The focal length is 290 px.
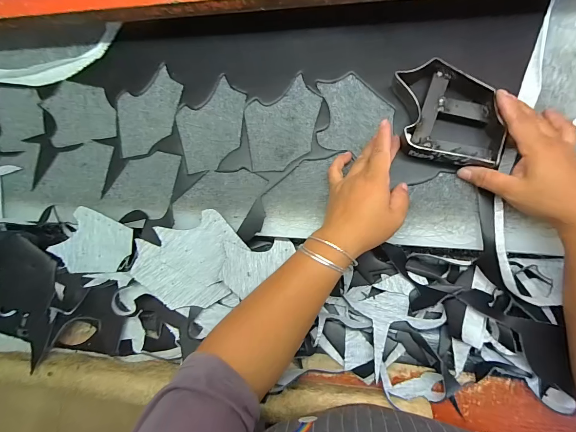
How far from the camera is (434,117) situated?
352 mm

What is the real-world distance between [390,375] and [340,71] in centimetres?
39.9

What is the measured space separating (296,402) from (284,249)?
0.599ft

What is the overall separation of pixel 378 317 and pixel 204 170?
30.4 cm

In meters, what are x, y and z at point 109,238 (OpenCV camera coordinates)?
(-0.260, 0.032, 0.421)

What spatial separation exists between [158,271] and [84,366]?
0.156m

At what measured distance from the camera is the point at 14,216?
44.8cm

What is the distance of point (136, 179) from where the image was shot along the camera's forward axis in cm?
42.9

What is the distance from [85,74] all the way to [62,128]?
0.093m

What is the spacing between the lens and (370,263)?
1.280ft

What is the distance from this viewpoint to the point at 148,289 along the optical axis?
39.1 cm

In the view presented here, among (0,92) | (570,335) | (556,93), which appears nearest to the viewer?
(570,335)

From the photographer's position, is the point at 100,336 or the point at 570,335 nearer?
the point at 570,335

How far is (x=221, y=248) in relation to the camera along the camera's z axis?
0.391 metres

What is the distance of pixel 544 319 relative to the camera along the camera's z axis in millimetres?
334

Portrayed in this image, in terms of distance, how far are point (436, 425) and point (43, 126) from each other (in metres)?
0.641

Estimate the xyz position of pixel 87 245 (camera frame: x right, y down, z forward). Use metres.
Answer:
(-0.298, 0.045, 0.430)

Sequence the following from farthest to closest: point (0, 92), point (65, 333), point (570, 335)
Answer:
1. point (0, 92)
2. point (65, 333)
3. point (570, 335)

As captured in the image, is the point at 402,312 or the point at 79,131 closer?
the point at 402,312

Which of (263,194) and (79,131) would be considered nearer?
(263,194)

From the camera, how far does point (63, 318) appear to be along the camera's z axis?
1.373 ft

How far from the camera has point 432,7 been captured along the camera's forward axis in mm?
380

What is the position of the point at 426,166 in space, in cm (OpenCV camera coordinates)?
(17.6, -6.3, 36.7)
